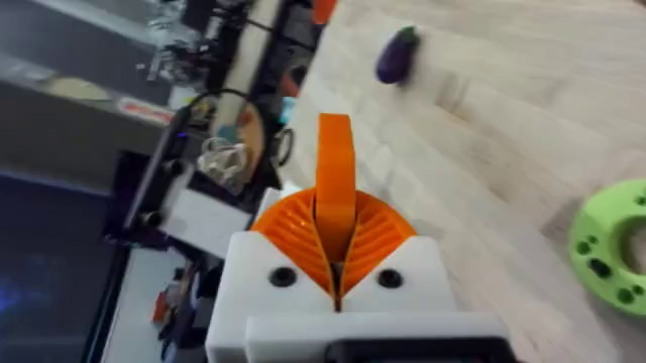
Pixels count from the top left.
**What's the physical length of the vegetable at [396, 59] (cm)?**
Around 8.9cm.

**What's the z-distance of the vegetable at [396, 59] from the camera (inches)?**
Around 21.3in.

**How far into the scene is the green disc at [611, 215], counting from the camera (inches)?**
Around 10.1in.

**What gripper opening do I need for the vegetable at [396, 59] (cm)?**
Around 4.4cm.

